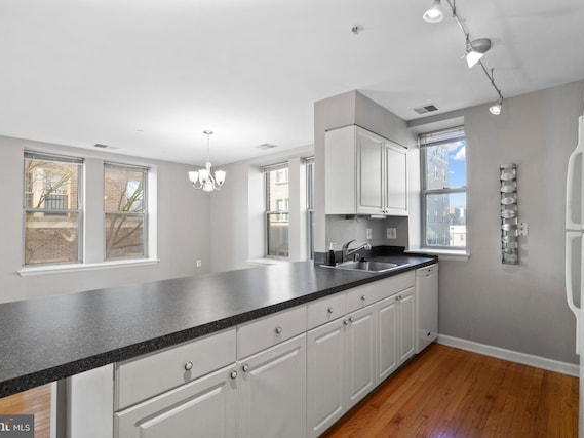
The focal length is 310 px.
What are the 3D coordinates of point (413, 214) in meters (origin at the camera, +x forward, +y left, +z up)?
(3.64, -1.42, 0.05)

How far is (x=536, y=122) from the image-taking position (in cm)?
280

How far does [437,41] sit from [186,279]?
2.32m

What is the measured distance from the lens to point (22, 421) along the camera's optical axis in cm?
90

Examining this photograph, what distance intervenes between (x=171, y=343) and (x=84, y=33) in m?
2.00

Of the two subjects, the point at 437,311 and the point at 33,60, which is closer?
the point at 33,60

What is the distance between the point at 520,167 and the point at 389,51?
5.74ft

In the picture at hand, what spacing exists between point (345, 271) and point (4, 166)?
14.8 ft

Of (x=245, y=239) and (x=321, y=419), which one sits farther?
(x=245, y=239)

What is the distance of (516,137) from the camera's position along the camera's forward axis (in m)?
2.91

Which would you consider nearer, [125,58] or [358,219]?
[125,58]

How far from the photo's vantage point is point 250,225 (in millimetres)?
5542

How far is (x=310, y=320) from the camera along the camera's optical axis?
5.71ft

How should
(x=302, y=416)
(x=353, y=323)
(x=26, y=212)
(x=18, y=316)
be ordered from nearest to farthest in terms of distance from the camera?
(x=18, y=316) < (x=302, y=416) < (x=353, y=323) < (x=26, y=212)

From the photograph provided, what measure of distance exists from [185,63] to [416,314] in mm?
2871

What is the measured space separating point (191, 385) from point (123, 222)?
4867 mm

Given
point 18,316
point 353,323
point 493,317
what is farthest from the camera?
point 493,317

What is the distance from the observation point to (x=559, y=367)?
2654 millimetres

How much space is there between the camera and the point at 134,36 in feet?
6.50

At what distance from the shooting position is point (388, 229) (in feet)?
12.3

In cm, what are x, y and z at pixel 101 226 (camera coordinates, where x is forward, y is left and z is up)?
(489, 300, -11)

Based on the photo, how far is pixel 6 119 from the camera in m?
3.37

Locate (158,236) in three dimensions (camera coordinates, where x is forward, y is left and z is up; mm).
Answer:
(5453, 2340, -306)
